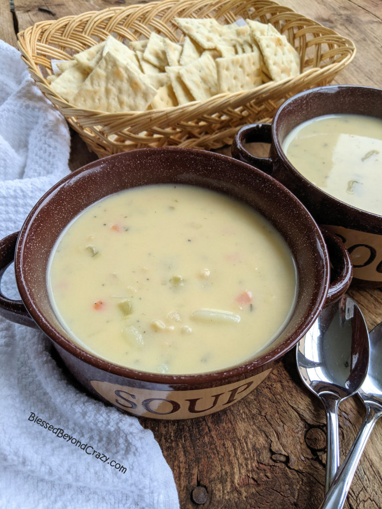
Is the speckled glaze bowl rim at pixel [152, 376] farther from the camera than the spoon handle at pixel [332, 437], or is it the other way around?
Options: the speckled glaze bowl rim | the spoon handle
the spoon handle
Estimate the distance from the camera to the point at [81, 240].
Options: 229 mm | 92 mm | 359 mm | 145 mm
359 mm
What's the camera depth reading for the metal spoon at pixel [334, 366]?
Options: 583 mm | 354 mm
354 mm
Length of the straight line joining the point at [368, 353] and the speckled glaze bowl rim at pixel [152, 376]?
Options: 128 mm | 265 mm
128 mm
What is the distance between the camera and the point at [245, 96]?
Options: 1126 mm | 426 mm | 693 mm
426 mm
